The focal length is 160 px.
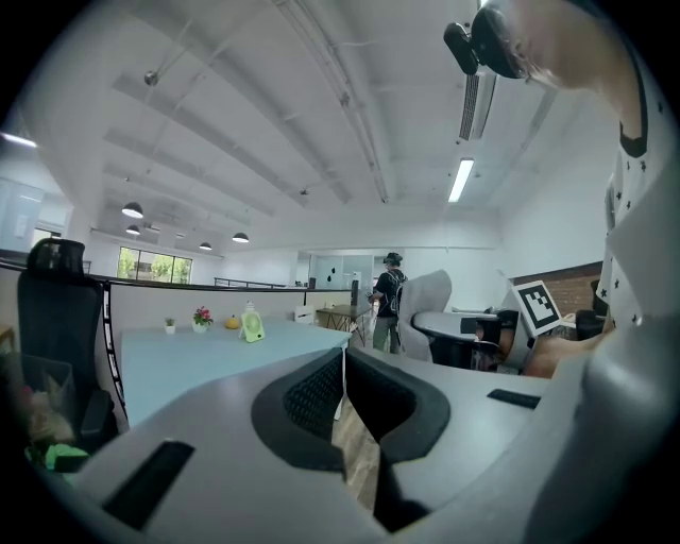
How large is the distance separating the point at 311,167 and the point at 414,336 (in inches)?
143.04

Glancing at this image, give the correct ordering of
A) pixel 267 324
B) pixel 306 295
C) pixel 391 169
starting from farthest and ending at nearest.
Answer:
1. pixel 391 169
2. pixel 306 295
3. pixel 267 324

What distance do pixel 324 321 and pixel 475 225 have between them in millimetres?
4048

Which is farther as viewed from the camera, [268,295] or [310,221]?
[310,221]

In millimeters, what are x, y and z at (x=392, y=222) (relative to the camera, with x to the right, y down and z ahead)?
(1342, -1190, 3961)

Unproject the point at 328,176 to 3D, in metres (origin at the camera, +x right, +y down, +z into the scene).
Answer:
(-0.286, -2.180, 3.500)

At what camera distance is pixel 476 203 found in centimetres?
313.8

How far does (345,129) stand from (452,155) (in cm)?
188.8

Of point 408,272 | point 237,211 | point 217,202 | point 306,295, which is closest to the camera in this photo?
point 306,295

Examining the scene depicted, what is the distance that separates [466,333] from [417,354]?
68 millimetres

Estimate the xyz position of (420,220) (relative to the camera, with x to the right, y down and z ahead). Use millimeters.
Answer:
(1990, -1203, 3689)

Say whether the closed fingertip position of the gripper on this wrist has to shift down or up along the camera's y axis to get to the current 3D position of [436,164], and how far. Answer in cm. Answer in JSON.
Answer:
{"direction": "up", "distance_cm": 203.0}

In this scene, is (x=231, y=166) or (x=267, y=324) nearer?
(x=267, y=324)

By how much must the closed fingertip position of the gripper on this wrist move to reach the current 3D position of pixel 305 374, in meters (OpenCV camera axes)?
(-0.026, 0.000, -0.039)

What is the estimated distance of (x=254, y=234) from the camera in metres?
5.751

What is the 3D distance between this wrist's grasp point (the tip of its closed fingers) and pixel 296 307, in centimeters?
168.6

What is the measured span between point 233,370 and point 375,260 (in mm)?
5562

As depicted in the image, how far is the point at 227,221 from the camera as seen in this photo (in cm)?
510.2

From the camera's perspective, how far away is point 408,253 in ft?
12.318

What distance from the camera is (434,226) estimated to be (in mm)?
3540

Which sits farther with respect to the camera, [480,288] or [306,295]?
[480,288]

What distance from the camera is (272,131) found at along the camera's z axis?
7.097 ft

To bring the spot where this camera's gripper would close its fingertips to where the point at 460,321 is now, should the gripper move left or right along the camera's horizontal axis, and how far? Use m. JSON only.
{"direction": "right", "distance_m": 0.127}

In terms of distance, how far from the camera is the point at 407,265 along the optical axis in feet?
12.262

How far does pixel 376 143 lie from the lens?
217.6 centimetres

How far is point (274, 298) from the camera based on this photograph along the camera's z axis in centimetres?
148.7

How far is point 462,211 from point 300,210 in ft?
15.728
